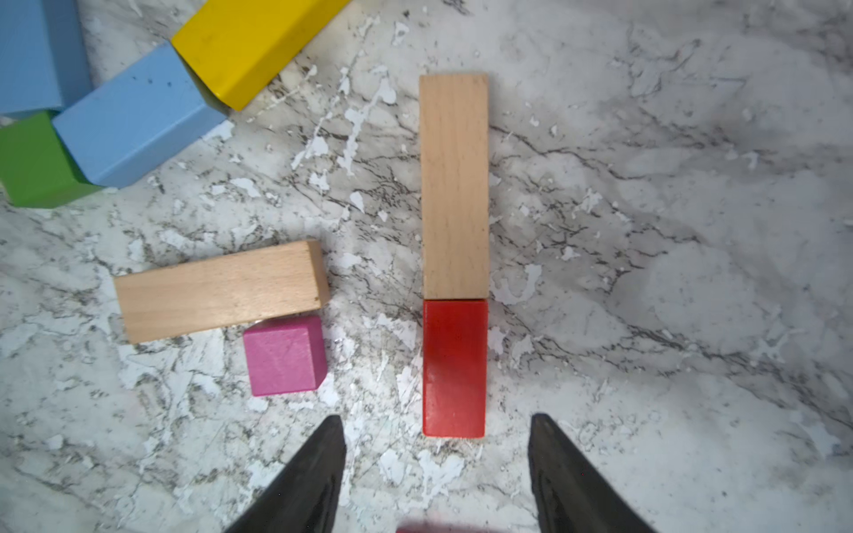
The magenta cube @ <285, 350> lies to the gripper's left.
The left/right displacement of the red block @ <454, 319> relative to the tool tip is 1.1 centimetres to the right.
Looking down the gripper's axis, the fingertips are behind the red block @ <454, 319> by 4.7 centimetres.
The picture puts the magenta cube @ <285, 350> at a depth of 13.5 centimetres.
